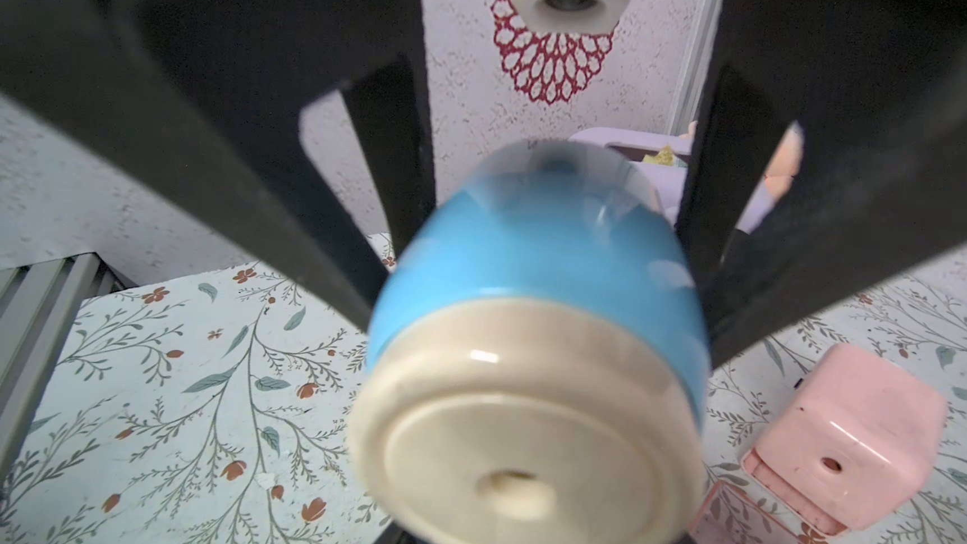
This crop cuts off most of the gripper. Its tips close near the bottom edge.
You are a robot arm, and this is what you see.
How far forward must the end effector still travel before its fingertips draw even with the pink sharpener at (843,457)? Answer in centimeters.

6.4 cm

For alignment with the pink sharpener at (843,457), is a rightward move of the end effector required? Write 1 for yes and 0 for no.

1

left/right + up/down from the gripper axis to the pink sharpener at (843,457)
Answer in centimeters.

right: 13.8 cm / down: 3.7 cm

